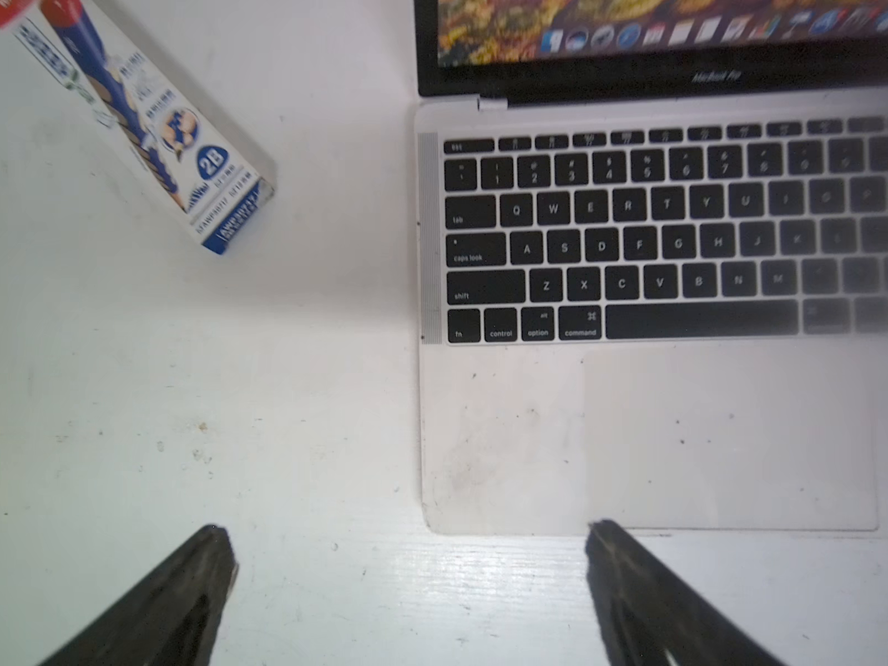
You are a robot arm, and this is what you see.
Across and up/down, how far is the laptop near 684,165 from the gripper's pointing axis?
14.1 cm to the right and 7.1 cm up
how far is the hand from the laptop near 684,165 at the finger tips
21.4 cm
